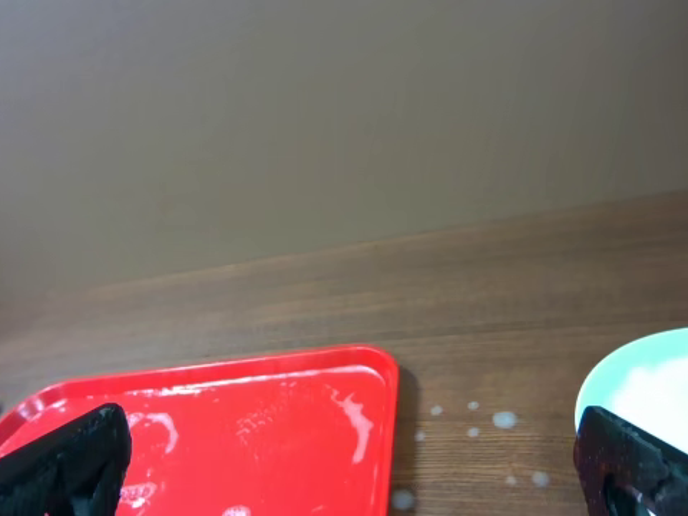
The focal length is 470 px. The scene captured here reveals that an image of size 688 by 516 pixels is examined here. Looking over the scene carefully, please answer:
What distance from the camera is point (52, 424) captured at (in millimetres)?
456

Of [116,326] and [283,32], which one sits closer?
[283,32]

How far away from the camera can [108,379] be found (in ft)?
1.568

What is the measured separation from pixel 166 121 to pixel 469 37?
15.65 inches

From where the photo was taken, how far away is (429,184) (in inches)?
23.31

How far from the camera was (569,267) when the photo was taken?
1.504 ft

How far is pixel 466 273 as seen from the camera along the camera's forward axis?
50.2 centimetres

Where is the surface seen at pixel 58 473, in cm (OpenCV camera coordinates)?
(-4.5, 3.4, 7.3)

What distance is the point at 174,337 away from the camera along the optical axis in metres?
0.555

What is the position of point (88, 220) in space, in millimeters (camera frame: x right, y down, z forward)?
(-401, -60, 734)

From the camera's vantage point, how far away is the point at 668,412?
0.279 metres

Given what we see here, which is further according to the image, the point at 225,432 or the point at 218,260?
the point at 218,260

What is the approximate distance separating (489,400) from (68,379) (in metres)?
0.470

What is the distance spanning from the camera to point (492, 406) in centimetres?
32.9

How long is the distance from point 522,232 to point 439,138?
0.496 feet

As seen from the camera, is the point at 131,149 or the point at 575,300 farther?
the point at 131,149

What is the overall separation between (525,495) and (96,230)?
2.331 ft

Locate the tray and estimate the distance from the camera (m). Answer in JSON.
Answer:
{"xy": [228, 416], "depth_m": 0.395}
